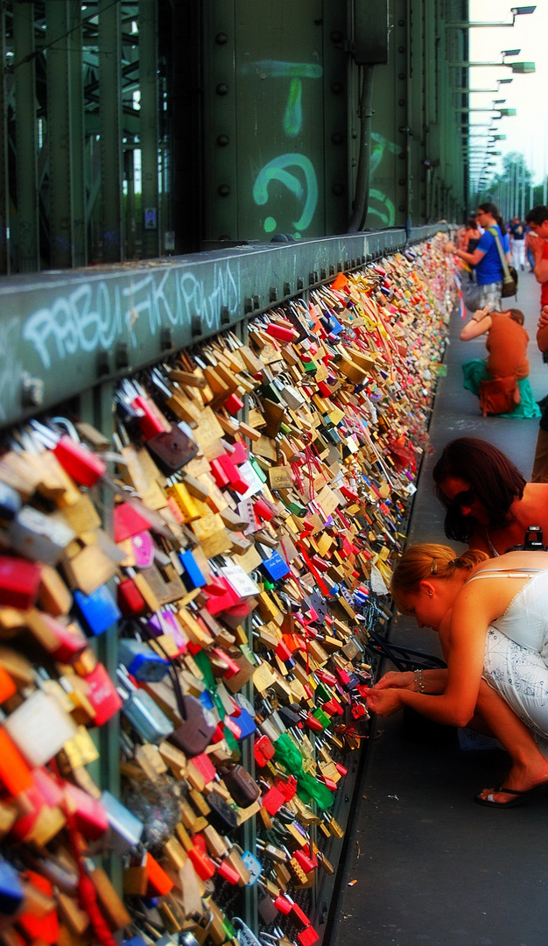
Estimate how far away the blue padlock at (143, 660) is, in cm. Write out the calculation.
Edges: (118, 643), (163, 679)
Physical size ≈ 7.6 cm
Size in pixels = √((163 - 118)² + (679 - 643)²) = 58 px
Focal length ≈ 1190 px
Depth = focal length · physical size / size in pixels = 1190 · 7.6 / 58 = 155.9 cm
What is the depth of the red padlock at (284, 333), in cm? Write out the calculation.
Edges: (267, 326), (298, 338)
Physical size ≈ 8.3 cm
Size in pixels = √((298 - 267)² + (338 - 326)²) = 33 px
Depth = focal length · physical size / size in pixels = 1190 · 8.3 / 33 = 299.3 cm
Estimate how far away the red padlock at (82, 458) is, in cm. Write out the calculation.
Edges: (56, 444), (99, 478)
Physical size ≈ 6.3 cm
Size in pixels = √((99 - 56)² + (478 - 444)²) = 55 px
Depth = focal length · physical size / size in pixels = 1190 · 6.3 / 55 = 136.3 cm
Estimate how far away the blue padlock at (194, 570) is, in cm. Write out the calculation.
Edges: (180, 552), (198, 588)
Physical size ≈ 6.3 cm
Size in pixels = √((198 - 180)² + (588 - 552)²) = 40 px
Depth = focal length · physical size / size in pixels = 1190 · 6.3 / 40 = 187.4 cm
